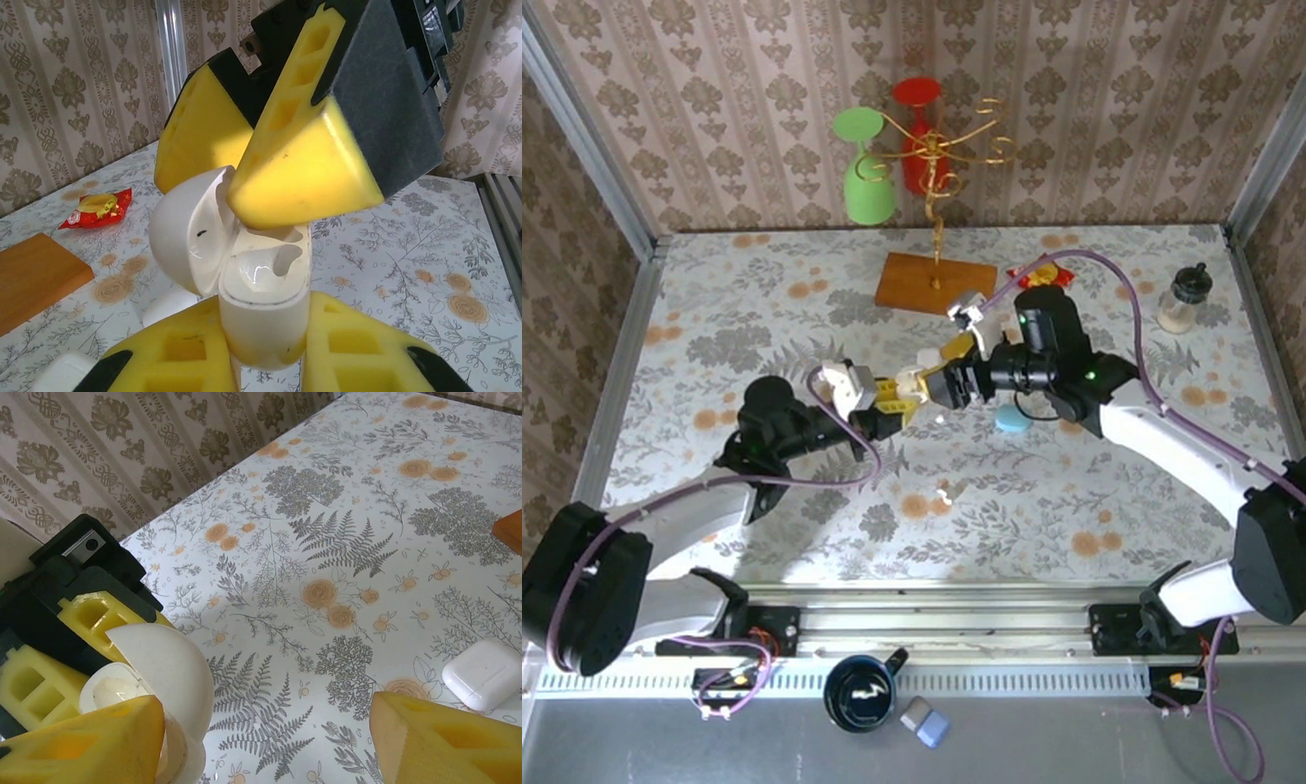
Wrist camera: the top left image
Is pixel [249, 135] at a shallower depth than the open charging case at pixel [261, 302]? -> No.
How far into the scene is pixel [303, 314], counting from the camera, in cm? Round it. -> About 7 centimeters.
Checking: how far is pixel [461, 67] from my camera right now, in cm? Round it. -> About 57 centimeters.
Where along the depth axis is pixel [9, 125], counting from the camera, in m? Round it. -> About 0.49 meters.
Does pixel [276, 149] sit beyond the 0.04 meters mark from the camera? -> Yes.
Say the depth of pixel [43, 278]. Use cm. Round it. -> About 36 centimeters.
